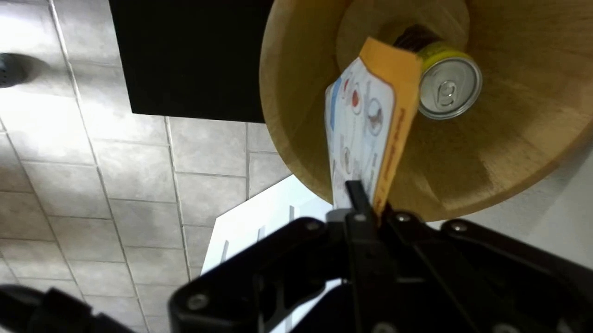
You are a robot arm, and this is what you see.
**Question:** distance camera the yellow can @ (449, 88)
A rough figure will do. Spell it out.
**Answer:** two hundred seventy-four millimetres

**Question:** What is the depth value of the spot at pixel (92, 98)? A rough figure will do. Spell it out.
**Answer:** one thousand two hundred fifty-three millimetres

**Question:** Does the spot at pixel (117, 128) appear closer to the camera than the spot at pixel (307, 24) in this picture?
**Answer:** no

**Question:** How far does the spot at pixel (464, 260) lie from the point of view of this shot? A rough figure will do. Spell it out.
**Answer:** ninety-five millimetres

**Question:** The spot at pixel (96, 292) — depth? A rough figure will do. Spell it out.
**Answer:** one thousand nine hundred eighty-nine millimetres

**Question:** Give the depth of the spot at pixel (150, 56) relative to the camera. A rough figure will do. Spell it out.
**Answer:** four hundred twelve millimetres

